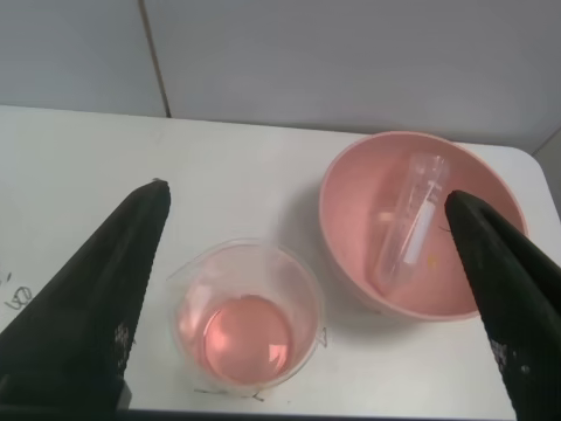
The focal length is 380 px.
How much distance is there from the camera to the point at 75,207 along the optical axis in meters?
0.327

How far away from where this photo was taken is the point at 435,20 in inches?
11.27

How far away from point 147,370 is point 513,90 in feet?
1.276

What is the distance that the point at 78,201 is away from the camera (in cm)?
33.0

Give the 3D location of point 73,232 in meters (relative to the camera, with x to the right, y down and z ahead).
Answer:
(-0.175, 0.018, 0.315)

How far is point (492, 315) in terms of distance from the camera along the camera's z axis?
0.308 ft

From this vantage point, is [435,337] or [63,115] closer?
[435,337]

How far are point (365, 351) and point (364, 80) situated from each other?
228 mm

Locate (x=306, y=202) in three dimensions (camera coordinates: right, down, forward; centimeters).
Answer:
(2.4, -0.7, 34.8)

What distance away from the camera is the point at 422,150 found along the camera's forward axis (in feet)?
1.019

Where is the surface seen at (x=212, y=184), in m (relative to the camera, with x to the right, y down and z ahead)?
(-0.063, -0.024, 0.350)

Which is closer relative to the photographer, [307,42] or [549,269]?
[549,269]

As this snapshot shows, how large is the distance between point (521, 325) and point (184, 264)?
0.866 ft

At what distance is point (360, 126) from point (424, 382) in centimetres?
24.1

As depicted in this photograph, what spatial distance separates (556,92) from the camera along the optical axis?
1.150 feet

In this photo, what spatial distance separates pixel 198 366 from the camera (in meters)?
0.274

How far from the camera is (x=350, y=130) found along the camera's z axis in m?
0.394

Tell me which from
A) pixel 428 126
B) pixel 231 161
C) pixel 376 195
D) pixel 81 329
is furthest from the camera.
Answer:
pixel 428 126

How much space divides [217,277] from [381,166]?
0.164 meters

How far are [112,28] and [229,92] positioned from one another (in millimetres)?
107

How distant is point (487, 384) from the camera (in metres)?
0.286

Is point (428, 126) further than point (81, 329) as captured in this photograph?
Yes

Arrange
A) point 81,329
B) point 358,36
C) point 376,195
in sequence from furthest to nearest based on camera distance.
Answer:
point 376,195
point 358,36
point 81,329
